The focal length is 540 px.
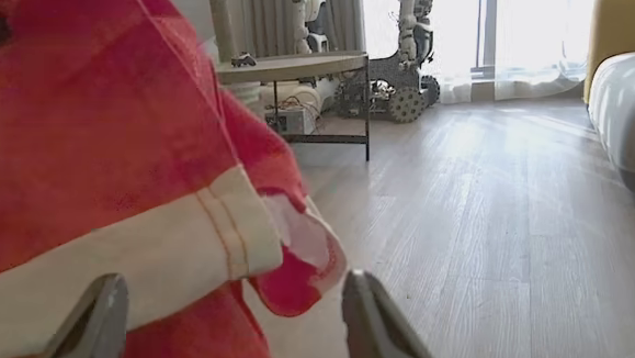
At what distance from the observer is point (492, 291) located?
4.184ft

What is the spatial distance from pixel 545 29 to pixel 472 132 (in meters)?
1.23

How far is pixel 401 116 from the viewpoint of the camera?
3.29 metres

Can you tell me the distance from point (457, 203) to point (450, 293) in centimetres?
62.9

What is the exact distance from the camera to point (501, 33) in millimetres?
3717

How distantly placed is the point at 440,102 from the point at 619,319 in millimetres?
2683

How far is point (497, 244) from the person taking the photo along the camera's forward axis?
1517 millimetres

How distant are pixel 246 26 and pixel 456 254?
2728 millimetres

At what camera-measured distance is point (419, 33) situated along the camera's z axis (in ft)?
10.79

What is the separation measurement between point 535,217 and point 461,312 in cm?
61.7

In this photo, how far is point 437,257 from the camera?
145.3 cm

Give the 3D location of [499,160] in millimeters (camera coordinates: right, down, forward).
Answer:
(705, -68, 2289)

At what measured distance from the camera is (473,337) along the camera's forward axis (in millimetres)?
1101

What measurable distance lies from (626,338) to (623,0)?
6.668ft

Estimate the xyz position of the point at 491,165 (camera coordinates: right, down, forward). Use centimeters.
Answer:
(66.1, -4.9, 223.6)

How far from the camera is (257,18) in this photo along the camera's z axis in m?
3.75

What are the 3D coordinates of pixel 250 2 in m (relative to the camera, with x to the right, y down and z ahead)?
(-0.464, -1.204, 3.737)

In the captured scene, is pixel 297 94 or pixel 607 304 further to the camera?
pixel 297 94

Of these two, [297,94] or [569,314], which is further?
[297,94]

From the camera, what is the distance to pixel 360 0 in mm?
3650
